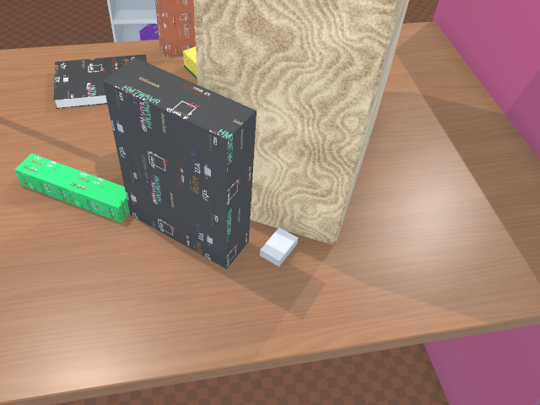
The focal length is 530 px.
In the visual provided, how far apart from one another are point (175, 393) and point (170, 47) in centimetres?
90.4

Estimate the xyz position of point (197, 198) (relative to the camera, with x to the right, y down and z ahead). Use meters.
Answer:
(-0.099, -0.005, 0.726)

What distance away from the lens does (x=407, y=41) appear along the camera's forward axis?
1259mm

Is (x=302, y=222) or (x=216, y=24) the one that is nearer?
(x=216, y=24)

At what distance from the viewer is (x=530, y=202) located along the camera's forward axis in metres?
0.943

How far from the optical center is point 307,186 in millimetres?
777

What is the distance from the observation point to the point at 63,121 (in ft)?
3.291

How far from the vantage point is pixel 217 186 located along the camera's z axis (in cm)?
68.2

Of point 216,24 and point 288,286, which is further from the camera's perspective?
point 288,286

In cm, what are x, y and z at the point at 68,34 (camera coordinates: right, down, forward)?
(-96.4, -80.6, 253.5)

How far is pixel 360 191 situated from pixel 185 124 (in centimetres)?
40.3

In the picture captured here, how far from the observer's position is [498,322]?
78.3 centimetres

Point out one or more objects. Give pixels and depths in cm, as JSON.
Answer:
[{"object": "block", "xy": [278, 246], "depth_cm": 82.2}, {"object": "box", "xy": [74, 186], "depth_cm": 84.7}]

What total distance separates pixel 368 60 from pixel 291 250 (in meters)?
0.341

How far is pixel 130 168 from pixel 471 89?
0.762 meters

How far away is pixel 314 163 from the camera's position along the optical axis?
2.426 feet

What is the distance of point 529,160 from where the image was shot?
1.014 m

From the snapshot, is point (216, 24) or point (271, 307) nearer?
point (216, 24)
